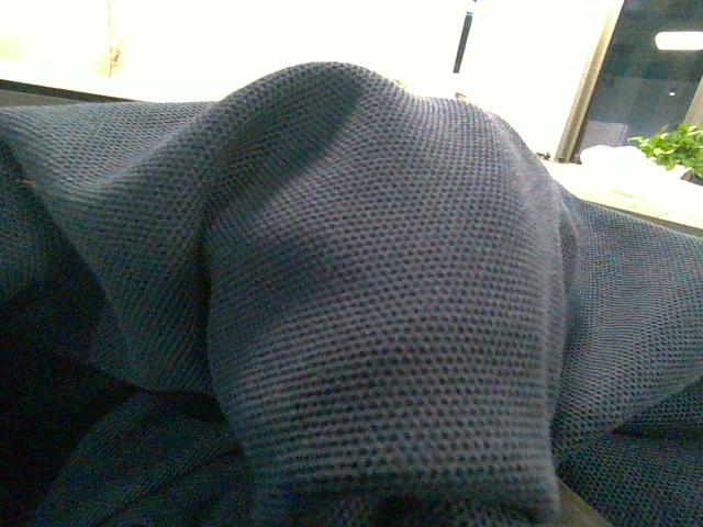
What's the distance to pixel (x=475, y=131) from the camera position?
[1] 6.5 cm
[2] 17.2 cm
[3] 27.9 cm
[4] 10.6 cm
[1] 6.5 cm
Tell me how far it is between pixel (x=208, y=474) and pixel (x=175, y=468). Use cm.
0.6 cm
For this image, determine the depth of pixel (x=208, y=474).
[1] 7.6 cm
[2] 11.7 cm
[1] 7.6 cm
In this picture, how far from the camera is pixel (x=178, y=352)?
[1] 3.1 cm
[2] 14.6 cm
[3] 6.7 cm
[3] 6.7 cm
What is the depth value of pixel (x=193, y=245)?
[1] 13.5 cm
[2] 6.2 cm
[2] 6.2 cm
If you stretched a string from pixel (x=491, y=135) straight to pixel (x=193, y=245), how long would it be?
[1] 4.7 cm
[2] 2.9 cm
[1] 4.7 cm
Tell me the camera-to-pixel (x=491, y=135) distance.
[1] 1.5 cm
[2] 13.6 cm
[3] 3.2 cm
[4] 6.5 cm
[4] 6.5 cm
